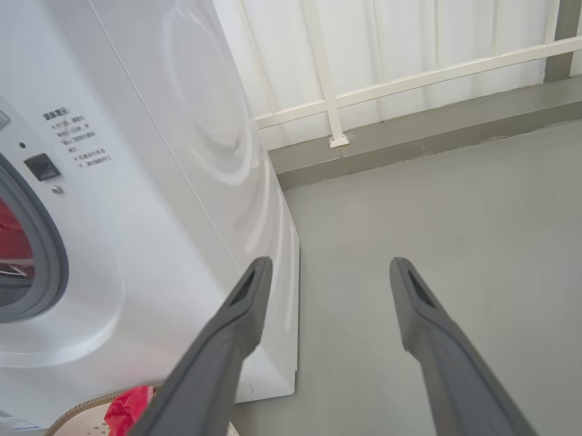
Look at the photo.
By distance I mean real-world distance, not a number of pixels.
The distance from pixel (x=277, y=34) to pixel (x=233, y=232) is 78.9 cm.
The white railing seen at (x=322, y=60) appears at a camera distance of 90.3 cm.
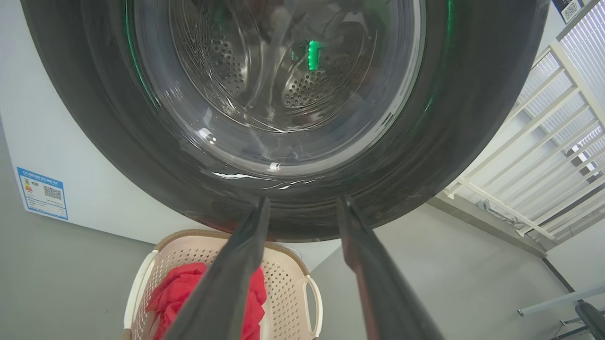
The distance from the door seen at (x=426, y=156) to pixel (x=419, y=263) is 83.6 cm.
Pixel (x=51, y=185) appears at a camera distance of 34.7 cm.
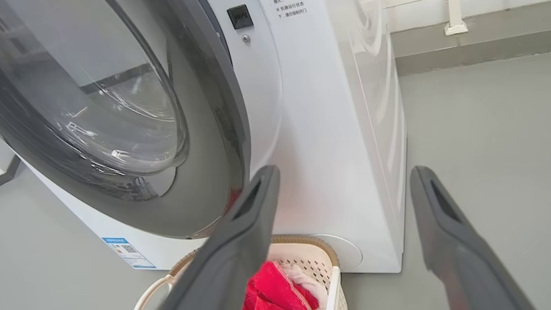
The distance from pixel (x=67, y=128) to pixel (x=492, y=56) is 102.7 cm.
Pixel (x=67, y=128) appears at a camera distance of 52.4 cm.
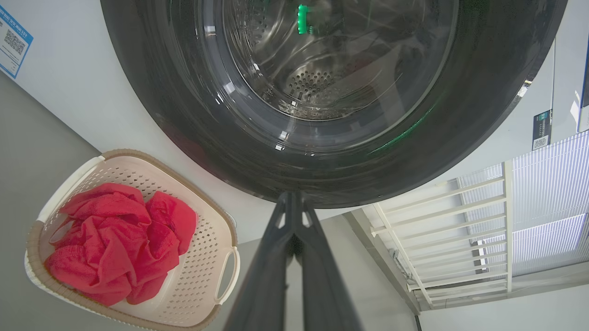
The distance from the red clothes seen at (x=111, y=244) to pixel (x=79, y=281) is 4.5 cm.
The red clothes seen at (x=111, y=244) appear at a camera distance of 25.9 cm.
